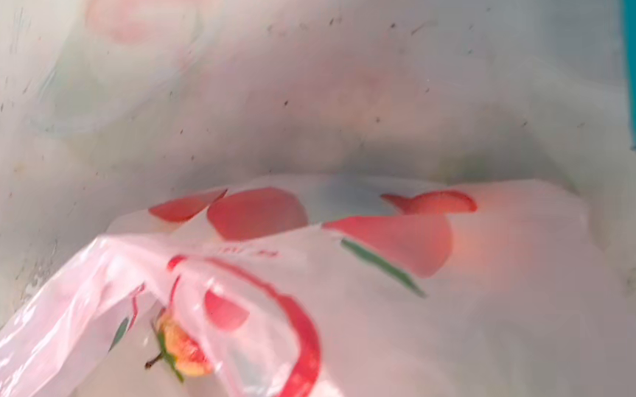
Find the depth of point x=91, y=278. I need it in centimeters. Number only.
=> 16.8
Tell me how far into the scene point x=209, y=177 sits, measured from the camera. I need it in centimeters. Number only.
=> 41.2
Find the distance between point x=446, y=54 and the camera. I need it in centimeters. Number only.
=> 36.0
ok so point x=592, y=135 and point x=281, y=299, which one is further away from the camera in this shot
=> point x=592, y=135
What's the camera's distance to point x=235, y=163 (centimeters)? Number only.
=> 40.6
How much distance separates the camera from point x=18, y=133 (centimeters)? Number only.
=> 50.4
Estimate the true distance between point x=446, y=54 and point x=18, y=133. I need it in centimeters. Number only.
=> 44.6
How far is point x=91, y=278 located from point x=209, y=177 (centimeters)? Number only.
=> 24.8
